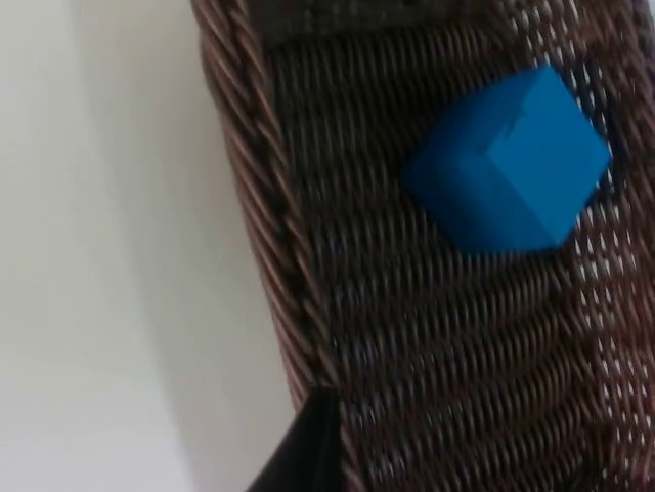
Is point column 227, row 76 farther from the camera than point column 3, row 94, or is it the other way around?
point column 3, row 94
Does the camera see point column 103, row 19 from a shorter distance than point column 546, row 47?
yes
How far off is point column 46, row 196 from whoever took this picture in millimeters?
216 mm
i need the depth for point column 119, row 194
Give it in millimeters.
227 mm
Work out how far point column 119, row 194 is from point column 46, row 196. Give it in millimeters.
24 mm
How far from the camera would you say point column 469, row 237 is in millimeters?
258 mm
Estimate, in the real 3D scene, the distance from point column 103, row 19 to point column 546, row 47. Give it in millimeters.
185 mm
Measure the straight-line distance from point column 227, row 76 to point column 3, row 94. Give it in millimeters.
90 mm
